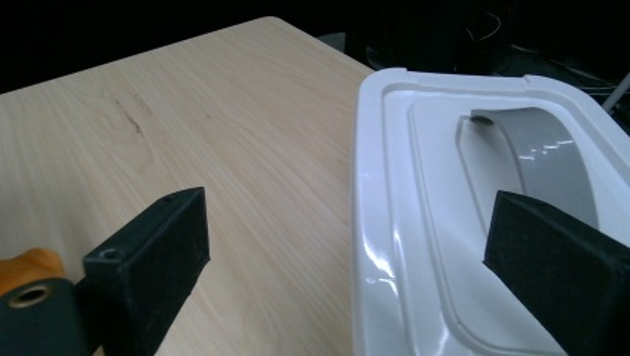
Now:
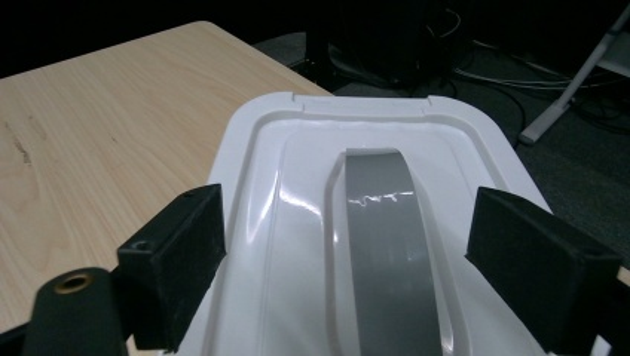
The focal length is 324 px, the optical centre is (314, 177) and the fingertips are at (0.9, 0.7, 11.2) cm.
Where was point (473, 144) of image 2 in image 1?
[573, 118]
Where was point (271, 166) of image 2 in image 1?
[401, 128]
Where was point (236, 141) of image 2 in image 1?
[371, 103]
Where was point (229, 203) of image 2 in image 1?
[379, 155]
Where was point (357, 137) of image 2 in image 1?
[470, 105]
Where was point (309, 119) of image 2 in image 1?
[423, 91]
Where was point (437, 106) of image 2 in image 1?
[535, 83]
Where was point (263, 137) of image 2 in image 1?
[388, 103]
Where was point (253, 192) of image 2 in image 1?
[393, 147]
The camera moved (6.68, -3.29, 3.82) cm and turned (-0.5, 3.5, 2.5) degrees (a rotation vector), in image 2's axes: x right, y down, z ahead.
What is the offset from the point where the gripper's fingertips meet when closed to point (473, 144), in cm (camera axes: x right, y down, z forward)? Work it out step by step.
Match in image 1: (573, 118)
Lens distortion: small
With the camera's turn undone = (573, 118) rotated by (0.5, -3.5, -2.5) degrees = (540, 107)
Shift in x = 540 − 473 = 67 px
Pixels from centre = 540 − 314 = 226 px
Depth = (focal length × move right − pixels from centre × move ahead) / shift = (324 × 6.68 − 226 × 3.82) / 67 = (2164.32 − 863.32) / 67 = 1301 / 67 = 19.4 cm
Right of the camera = (x − centre x) × depth / focal length = (473 − 314) × 19.4 / 324 = 9.5 cm
Down from the camera = (y − centre y) × depth / focal length = (144 − 177) × 19.4 / 324 = -2.0 cm
From the fingertips = (right, down, depth) − fingertips = (9.5, -2.0, 19.4) − (0.9, 0.7, 11.2) = (8.6, -2.7, 8.2) cm
Is that point where the fingertips would close? no
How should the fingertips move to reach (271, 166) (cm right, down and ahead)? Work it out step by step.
Match in image 1: (401, 128)
Lens distortion: small
With the camera's turn undone = (401, 128) rotated by (0.5, -3.5, -2.5) degrees = (378, 123)
Shift in x = 378 − 271 = 107 px
Pixels from centre = 378 − 314 = 64 px
Depth = (focal length × move right − pixels from centre × move ahead) / shift = (324 × 6.68 − 64 × 3.82) / 107 = (2164.32 − 244.48) / 107 = 1919.84 / 107 = 17.9 cm
Right of the camera = (x − centre x) × depth / focal length = (271 − 314) × 17.9 / 324 = -2.4 cm
Down from the camera = (y − centre y) × depth / focal length = (166 − 177) × 17.9 / 324 = -0.6 cm
From the fingertips = (right, down, depth) − fingertips = (-2.4, -0.6, 17.9) − (0.9, 0.7, 11.2) = (-3.3, -1.3, 6.7) cm
Is that point where the fingertips would close? no
